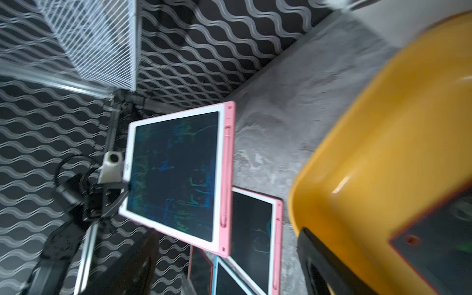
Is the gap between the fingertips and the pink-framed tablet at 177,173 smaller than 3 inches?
No

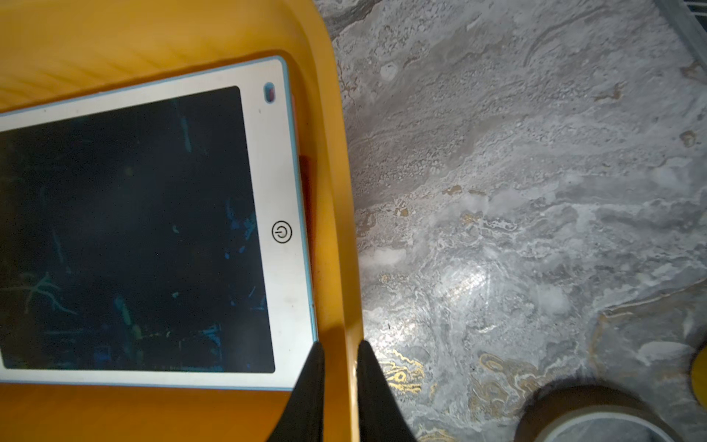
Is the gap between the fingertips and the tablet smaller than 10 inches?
Yes

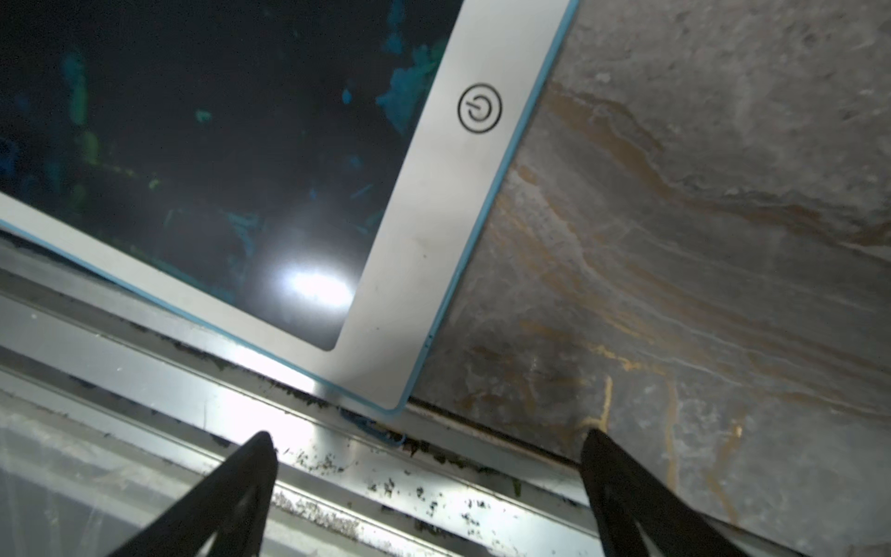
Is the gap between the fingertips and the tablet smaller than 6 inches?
Yes

